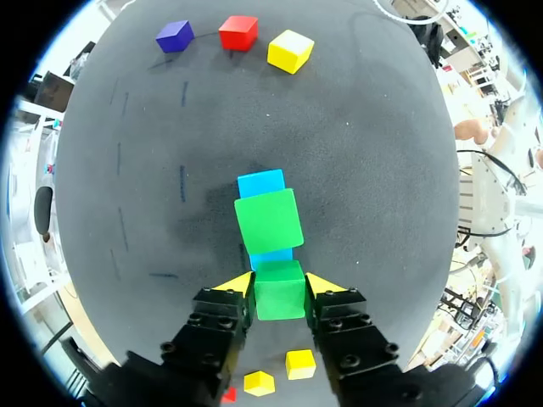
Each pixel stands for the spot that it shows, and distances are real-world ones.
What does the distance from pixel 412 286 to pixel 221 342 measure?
0.822 feet

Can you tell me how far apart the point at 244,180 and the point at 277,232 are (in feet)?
0.150

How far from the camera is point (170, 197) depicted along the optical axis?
0.138 m

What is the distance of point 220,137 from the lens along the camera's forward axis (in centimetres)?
13.8

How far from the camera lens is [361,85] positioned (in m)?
0.146

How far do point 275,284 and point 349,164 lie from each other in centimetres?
12.1

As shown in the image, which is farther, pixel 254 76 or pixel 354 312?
pixel 254 76

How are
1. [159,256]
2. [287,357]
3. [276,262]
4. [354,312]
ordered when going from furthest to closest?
1. [287,357]
2. [159,256]
3. [276,262]
4. [354,312]

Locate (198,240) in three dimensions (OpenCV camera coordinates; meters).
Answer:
(-0.072, 0.029, 0.144)

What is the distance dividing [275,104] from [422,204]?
0.657 feet

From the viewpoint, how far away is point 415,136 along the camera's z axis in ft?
0.521

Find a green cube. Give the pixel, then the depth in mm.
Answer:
(280, 297), 98 mm

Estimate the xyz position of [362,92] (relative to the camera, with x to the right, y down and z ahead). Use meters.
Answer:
(0.089, -0.122, 0.147)

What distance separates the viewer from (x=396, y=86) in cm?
15.1

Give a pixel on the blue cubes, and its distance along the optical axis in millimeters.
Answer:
[261,183], 116 millimeters

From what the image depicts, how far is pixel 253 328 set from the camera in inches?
6.22

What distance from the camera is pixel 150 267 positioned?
0.460 feet

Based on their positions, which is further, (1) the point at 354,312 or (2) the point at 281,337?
(2) the point at 281,337

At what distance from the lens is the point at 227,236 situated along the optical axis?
0.481 ft
